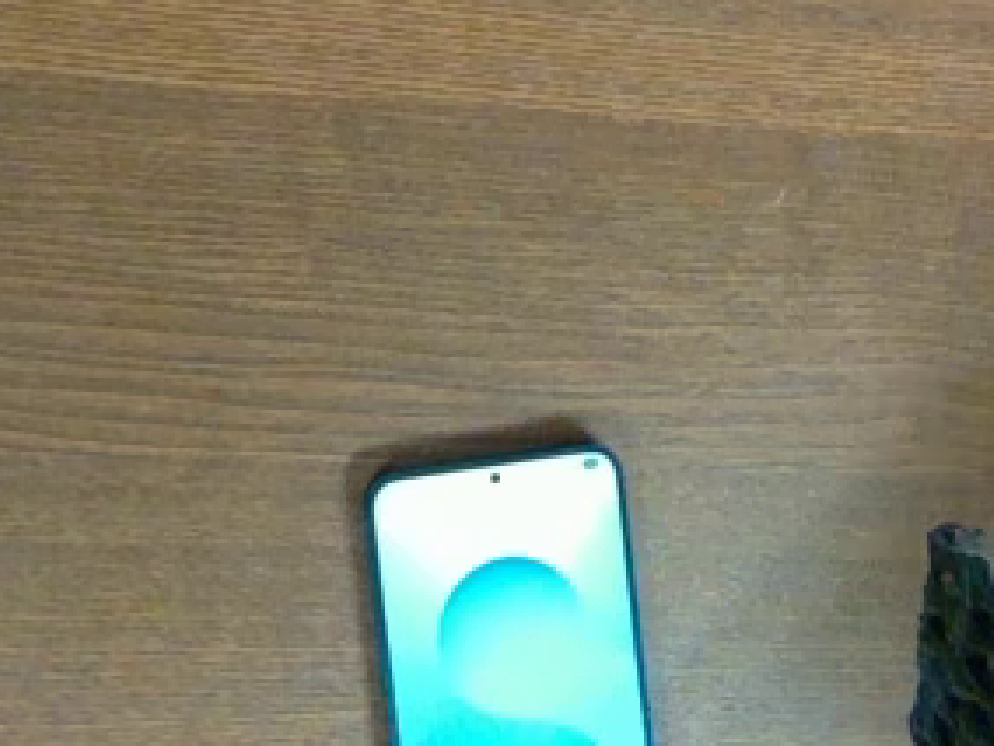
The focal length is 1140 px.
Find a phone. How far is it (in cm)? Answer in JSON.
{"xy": [502, 534], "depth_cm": 32.7}
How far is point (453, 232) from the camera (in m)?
0.338
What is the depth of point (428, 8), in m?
0.340
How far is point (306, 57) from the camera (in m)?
0.333
